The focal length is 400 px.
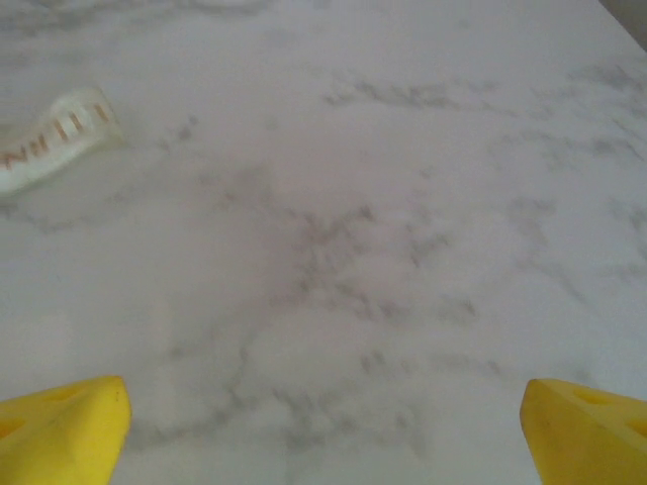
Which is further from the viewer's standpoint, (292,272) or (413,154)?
(413,154)

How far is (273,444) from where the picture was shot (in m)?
0.125

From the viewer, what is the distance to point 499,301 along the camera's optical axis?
0.154 meters

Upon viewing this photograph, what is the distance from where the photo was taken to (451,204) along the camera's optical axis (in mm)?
174

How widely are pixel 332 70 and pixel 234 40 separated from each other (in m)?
0.057

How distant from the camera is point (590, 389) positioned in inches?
3.30

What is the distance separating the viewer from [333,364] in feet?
0.454

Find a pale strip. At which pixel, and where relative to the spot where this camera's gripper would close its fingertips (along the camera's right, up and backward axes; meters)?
[56, 136], offset (-0.110, 0.081, -0.069)

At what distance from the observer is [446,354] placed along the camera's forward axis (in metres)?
0.143

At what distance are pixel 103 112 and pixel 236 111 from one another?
0.057 m

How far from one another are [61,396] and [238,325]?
66 millimetres

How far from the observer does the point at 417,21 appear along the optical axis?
0.774ft

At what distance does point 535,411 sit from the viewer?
0.089m

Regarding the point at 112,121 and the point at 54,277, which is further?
the point at 112,121

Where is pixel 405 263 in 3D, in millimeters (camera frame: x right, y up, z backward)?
(33, -7, -159)

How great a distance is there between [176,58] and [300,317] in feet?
0.507

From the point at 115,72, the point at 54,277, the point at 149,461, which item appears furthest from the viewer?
the point at 115,72

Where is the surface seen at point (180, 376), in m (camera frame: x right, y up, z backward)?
(-0.048, -0.044, -0.133)
